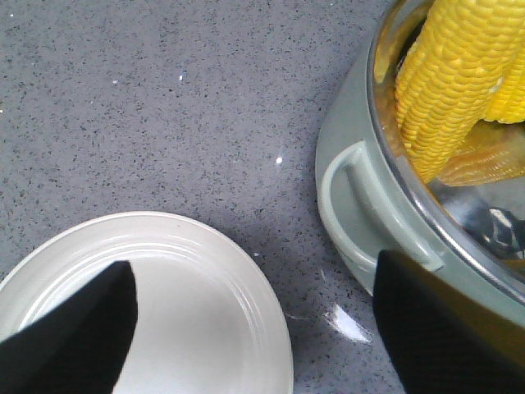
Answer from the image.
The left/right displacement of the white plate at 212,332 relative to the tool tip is 2.5 cm to the left.
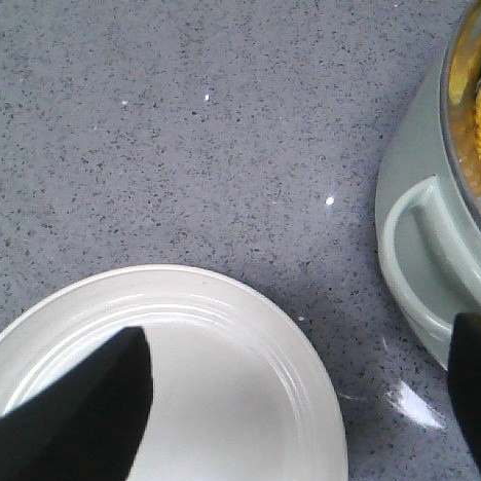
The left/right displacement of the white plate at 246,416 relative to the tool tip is 2.5 cm to the left.
